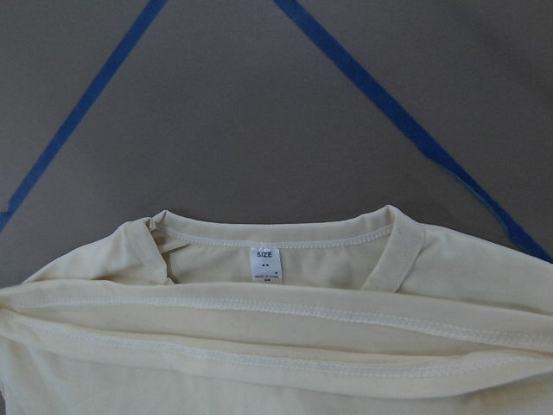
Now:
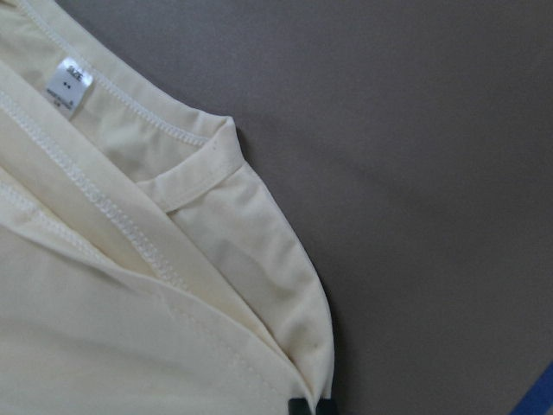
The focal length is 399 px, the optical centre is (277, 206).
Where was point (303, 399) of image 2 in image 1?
out of view
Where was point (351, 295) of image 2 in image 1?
out of view
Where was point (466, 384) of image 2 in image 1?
out of view
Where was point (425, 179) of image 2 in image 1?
out of view
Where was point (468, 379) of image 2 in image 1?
out of view
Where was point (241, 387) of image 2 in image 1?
out of view
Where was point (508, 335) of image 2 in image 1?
out of view
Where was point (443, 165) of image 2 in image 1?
out of view
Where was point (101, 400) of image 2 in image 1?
out of view
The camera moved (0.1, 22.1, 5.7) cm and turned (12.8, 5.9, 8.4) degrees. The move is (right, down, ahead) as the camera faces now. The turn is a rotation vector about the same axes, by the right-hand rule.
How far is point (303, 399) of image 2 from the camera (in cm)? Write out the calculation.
Same point in image 1: out of view, so can't triangulate
Depth ≈ 15.8 cm
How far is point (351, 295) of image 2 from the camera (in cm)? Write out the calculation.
Same point in image 1: out of view, so can't triangulate
Depth ≈ 17.3 cm
